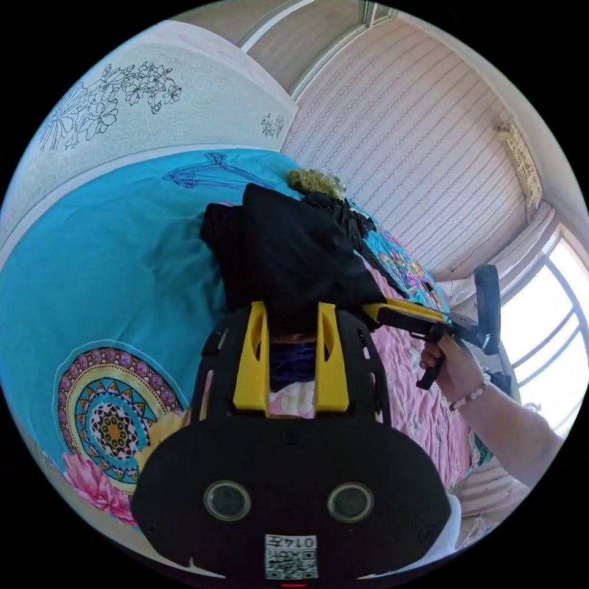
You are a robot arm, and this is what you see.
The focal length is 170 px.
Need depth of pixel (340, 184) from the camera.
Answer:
1038 mm
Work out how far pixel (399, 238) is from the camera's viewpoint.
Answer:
1801 mm
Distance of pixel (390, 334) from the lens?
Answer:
485 mm
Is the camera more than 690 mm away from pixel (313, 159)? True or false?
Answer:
True
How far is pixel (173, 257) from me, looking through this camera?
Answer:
263 mm
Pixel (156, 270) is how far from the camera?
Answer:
232 mm
